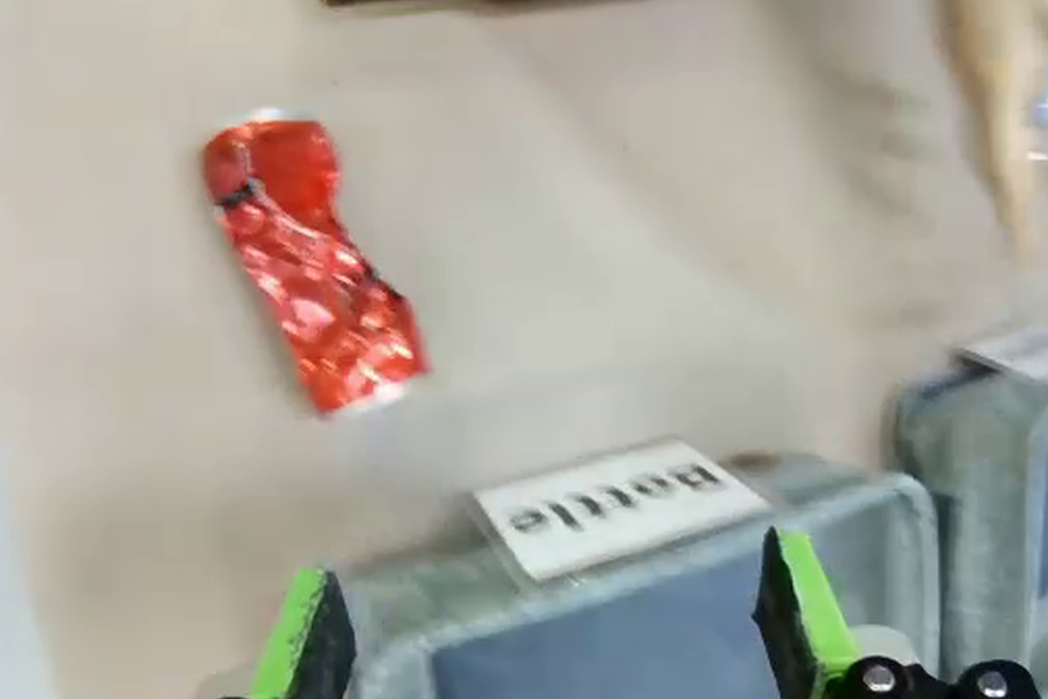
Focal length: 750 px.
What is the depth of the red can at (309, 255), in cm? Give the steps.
Physical span ~ 12.3 cm
Edge pixels: (246, 121), (378, 399)
Span in the image = sqrt((378 - 246)**2 + (399 - 121)**2) = 308 px
Distance from the camera = focal length * physical span / span in the image = 750 * 12.3 / 308 = 30.0 cm
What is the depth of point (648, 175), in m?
0.37
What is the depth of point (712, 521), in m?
0.30
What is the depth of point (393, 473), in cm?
33.7
